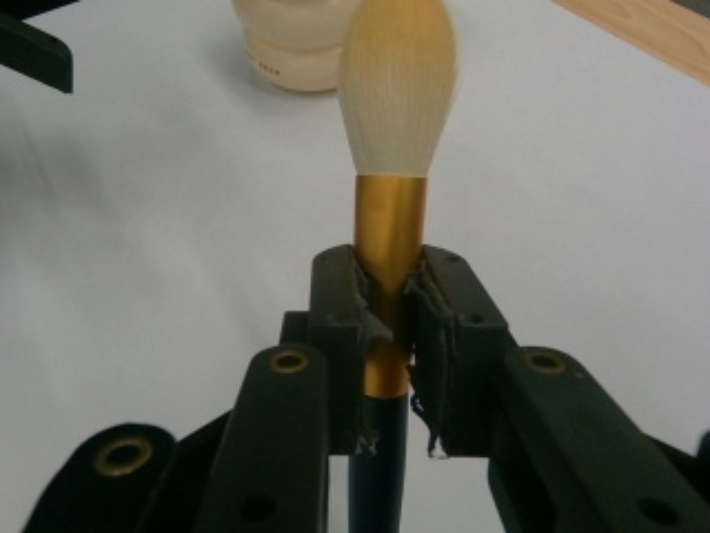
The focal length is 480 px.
From where the picture was taken, the gold ferrule @ 389,223 is about 8.7 cm away.
In camera coordinates, the point at 78,54 has a depth of 36.7 cm.
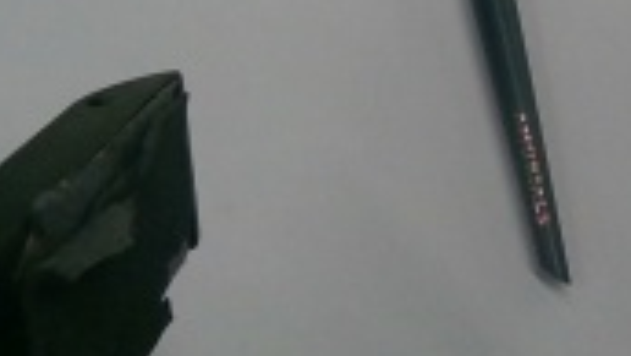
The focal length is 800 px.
From where the picture was taken, the point at 379,332 is about 20.5 cm away.
In camera coordinates, the point at 284,288 has a depth of 21.2 cm.
